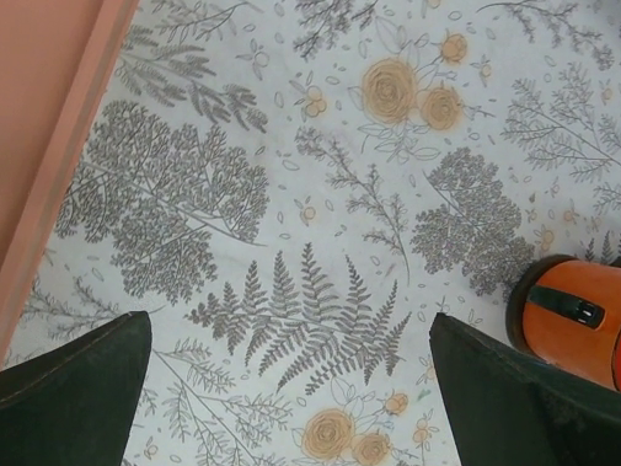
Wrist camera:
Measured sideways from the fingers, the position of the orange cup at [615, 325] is 20 centimeters to the right.
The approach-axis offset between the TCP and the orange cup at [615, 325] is 8 centimeters.
